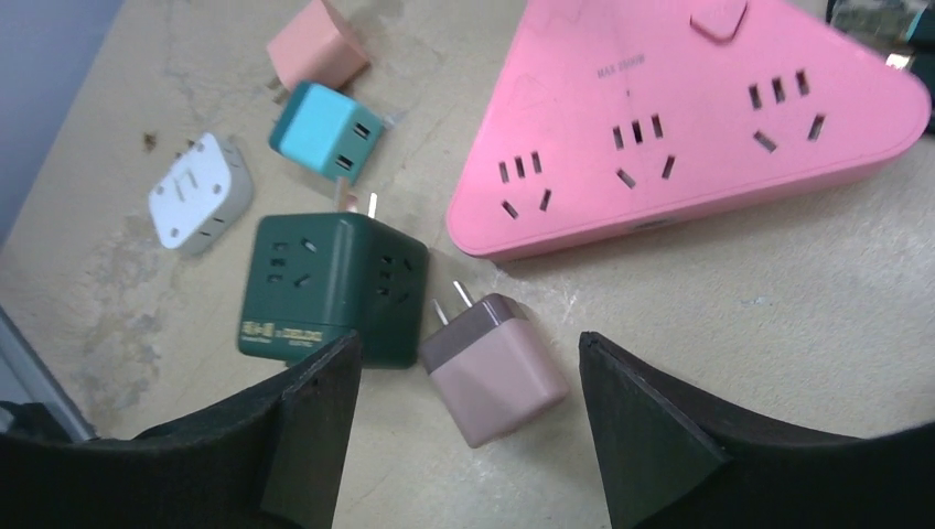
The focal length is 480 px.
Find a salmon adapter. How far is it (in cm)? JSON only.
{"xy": [318, 56], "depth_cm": 24.8}
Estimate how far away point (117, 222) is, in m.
0.339
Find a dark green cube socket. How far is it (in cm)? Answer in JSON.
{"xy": [331, 287], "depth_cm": 16.9}
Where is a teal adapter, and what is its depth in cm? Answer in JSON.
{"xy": [328, 133], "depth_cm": 23.1}
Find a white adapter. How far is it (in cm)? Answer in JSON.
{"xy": [197, 193], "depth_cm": 27.9}
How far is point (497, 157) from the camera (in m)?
0.178
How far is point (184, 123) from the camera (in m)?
0.328
